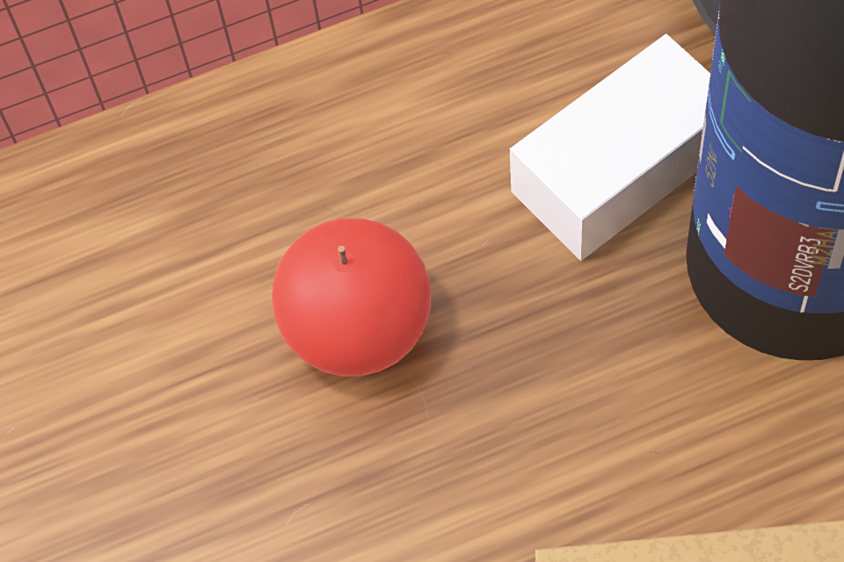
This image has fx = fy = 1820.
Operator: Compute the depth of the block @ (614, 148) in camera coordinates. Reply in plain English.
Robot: Seen from the camera, the block @ (614, 148) lies at a depth of 69.7 centimeters.
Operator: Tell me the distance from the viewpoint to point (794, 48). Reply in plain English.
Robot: Along the camera's viewing axis, point (794, 48) is 52.4 centimeters out.
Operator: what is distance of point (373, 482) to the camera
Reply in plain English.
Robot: From where the picture was taken, point (373, 482) is about 67.6 centimeters away.
